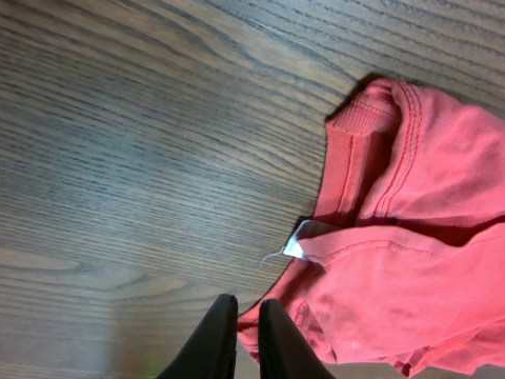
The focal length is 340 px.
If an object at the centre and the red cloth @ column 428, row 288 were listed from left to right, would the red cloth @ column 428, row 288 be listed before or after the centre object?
after

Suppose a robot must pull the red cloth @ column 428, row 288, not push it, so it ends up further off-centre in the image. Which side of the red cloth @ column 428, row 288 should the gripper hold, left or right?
right

